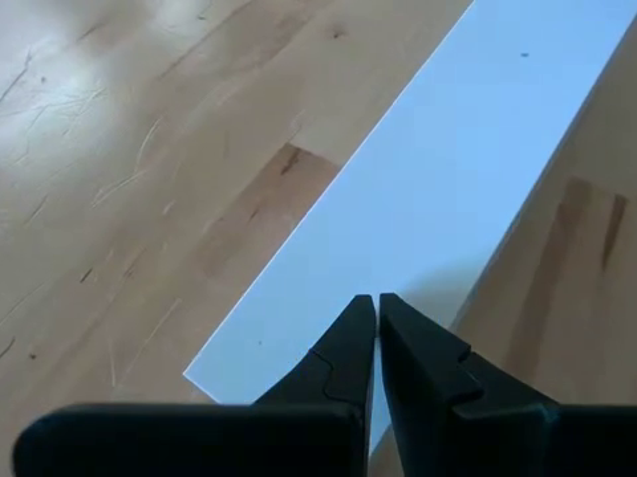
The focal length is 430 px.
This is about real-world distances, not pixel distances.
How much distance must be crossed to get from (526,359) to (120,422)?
0.529 ft

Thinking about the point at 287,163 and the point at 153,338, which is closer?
the point at 153,338

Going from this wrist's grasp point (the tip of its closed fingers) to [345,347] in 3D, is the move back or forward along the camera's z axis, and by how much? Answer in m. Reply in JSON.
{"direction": "back", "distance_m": 0.034}

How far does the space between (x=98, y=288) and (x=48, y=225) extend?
43 millimetres

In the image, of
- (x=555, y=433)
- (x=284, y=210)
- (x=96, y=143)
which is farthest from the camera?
(x=96, y=143)

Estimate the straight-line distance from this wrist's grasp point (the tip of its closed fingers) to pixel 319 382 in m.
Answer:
0.048

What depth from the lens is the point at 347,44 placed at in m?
0.261

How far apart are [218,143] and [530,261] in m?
0.158

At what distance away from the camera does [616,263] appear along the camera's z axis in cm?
18.3

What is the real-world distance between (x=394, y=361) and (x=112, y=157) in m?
0.186

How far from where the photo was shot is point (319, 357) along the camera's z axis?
0.234 ft

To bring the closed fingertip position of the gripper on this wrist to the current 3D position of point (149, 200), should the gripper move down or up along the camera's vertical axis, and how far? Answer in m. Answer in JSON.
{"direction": "up", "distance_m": 0.038}

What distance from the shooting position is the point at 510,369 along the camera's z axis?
15.9 cm

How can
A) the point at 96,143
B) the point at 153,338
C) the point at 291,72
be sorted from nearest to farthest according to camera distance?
the point at 153,338, the point at 96,143, the point at 291,72

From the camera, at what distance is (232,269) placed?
0.181 metres

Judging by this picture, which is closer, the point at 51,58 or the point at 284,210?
the point at 284,210

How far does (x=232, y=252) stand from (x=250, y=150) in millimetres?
58

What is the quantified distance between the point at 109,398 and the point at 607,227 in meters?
0.220

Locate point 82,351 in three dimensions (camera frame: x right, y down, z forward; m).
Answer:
(-0.089, 0.043, 0.164)

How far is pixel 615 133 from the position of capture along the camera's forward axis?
0.733 ft

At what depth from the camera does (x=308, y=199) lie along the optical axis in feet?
0.658

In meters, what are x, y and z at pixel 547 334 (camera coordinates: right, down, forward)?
(0.091, 0.038, 0.166)

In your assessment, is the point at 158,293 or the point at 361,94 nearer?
the point at 158,293

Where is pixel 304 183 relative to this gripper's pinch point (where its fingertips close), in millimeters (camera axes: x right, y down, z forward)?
(-20, -46, 96)

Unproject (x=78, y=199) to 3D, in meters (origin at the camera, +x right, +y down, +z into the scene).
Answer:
(-0.110, -0.018, 0.201)

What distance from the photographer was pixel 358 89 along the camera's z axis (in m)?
0.240

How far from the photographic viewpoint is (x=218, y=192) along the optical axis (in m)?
0.203
